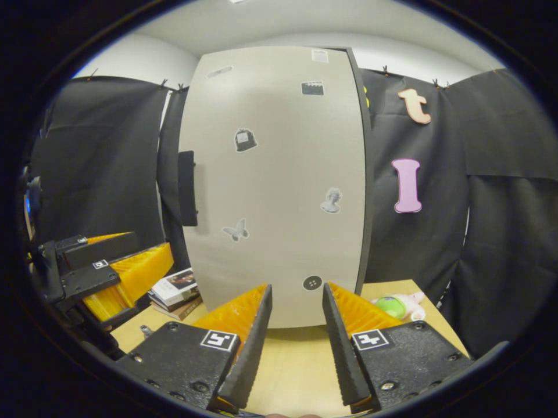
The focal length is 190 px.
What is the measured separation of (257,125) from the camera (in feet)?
1.029

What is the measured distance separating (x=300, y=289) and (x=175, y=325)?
1.115 feet

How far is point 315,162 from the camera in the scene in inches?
12.89

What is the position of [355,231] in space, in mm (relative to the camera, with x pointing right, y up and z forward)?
(152, -52, 349)

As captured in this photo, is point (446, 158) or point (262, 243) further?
point (446, 158)

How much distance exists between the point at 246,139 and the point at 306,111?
130 mm

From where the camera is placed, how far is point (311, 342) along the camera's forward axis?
418mm

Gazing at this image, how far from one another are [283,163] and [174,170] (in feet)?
2.997

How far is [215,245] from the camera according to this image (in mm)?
347

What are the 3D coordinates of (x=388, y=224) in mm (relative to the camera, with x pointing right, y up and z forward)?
(564, -92, 844)

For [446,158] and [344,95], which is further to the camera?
[446,158]

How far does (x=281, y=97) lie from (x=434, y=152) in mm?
947

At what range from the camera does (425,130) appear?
0.720 metres

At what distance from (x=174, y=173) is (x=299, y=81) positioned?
937 millimetres

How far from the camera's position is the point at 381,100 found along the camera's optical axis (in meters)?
0.781

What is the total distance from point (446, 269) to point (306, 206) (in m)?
1.151

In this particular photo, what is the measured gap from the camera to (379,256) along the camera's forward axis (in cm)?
87.1

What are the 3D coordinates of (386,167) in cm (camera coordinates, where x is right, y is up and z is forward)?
(54.3, 24.6, 82.1)

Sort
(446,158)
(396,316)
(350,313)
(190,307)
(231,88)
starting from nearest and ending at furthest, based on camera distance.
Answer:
(350,313), (231,88), (396,316), (190,307), (446,158)

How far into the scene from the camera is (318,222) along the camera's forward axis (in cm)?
34.4

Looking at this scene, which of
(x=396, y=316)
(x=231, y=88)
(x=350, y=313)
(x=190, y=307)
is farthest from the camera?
(x=190, y=307)

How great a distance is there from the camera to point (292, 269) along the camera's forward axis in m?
0.358

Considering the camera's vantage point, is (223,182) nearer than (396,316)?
Yes
